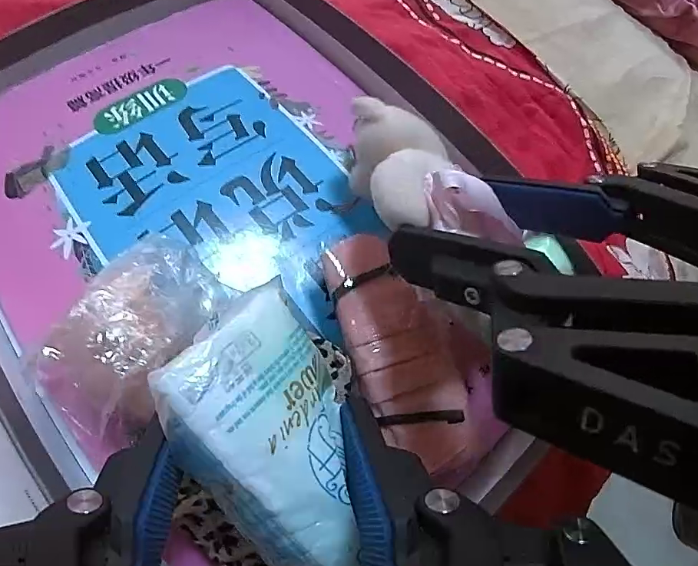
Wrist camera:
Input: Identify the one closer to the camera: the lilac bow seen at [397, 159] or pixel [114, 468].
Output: Closer: pixel [114, 468]
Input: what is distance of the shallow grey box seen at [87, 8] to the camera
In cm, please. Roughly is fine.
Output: Close to 20 centimeters.
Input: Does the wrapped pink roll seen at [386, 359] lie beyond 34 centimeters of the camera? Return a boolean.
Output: false
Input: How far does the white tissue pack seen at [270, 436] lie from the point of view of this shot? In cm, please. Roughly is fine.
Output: It's roughly 9 centimeters from the lens.
